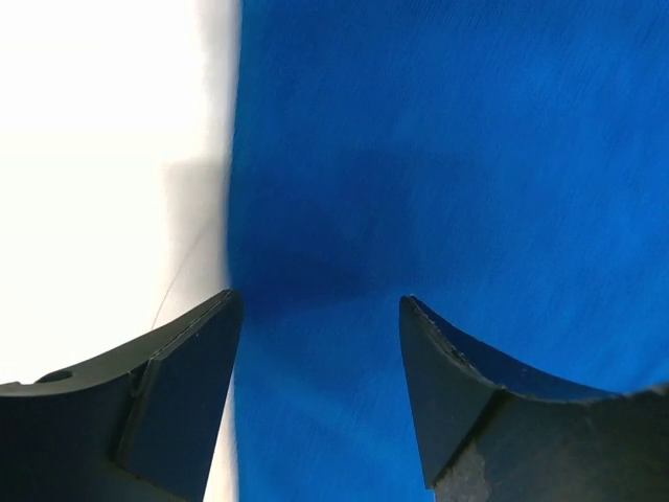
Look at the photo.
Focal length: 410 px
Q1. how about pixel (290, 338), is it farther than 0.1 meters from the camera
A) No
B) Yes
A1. B) Yes

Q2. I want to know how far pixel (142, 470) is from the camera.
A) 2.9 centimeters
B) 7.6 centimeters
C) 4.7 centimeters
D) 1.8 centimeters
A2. B) 7.6 centimeters

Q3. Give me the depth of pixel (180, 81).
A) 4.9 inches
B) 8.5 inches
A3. A) 4.9 inches

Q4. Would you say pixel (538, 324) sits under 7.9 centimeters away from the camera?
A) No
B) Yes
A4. A) No

